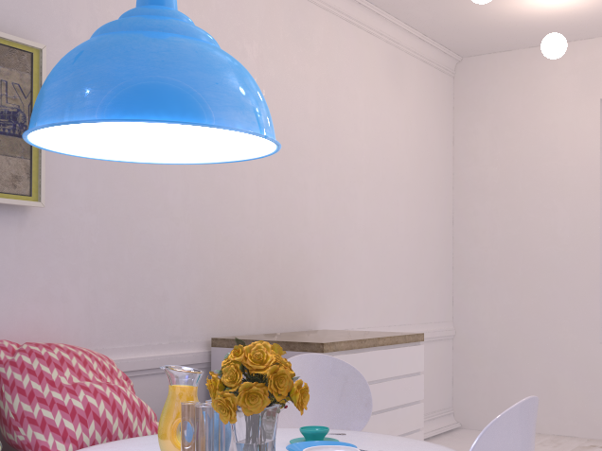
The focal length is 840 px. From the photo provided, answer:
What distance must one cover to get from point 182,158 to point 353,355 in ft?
6.58

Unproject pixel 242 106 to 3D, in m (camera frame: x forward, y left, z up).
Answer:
(1.78, 0.12, 0.25)

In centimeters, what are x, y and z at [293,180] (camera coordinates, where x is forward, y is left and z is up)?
(483, 4, 26)

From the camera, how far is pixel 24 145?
3.24 meters

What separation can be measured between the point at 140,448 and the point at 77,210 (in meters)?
1.41

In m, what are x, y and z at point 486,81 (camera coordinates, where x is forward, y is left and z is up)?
(6.60, -1.45, 1.12)

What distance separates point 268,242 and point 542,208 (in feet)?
8.56

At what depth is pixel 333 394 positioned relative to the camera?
314 cm

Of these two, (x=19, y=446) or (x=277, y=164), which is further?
(x=277, y=164)

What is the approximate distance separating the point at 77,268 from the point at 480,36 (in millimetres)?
3809

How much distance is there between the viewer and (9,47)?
3.21 m

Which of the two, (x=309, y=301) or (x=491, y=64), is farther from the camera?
(x=491, y=64)

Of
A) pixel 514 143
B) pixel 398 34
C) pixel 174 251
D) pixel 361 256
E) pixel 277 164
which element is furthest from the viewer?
pixel 514 143

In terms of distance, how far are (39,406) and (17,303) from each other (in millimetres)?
536

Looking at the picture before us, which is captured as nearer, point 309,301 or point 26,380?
point 26,380

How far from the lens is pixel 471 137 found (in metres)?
6.63

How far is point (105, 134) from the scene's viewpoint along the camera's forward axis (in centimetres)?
214

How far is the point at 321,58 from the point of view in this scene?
5124 mm

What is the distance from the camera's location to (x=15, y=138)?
3.21 m

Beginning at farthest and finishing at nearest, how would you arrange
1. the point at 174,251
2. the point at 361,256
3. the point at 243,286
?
1. the point at 361,256
2. the point at 243,286
3. the point at 174,251

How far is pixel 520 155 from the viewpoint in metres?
6.40

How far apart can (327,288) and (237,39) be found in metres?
1.58

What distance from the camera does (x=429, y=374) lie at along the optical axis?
6228mm
